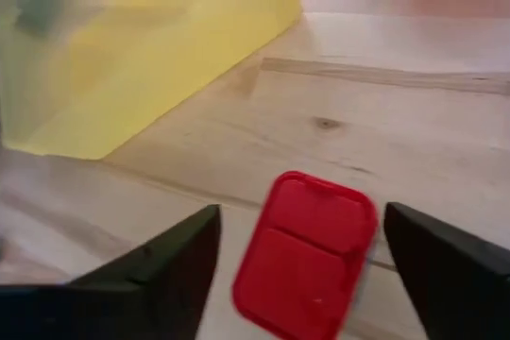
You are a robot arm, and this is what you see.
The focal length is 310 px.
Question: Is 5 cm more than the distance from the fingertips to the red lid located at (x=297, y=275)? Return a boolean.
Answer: True

